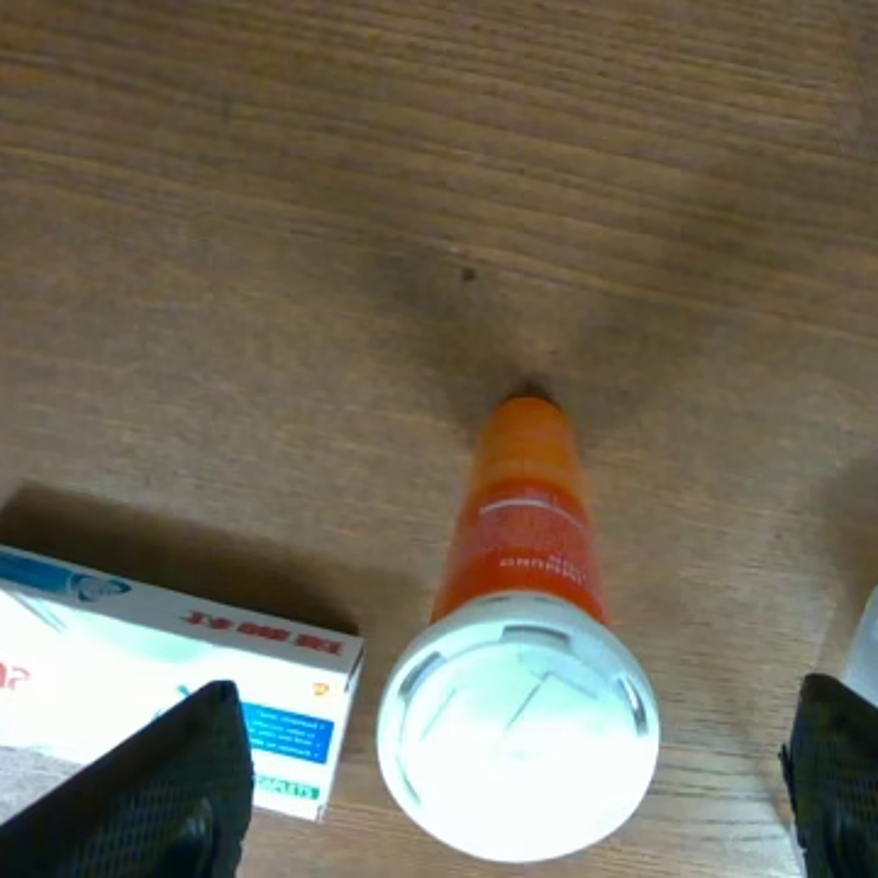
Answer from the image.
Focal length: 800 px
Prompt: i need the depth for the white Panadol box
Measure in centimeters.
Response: 21.5 centimeters

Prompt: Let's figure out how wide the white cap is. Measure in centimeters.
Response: 3.4 centimeters

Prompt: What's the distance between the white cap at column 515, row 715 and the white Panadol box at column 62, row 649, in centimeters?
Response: 17.6 centimeters

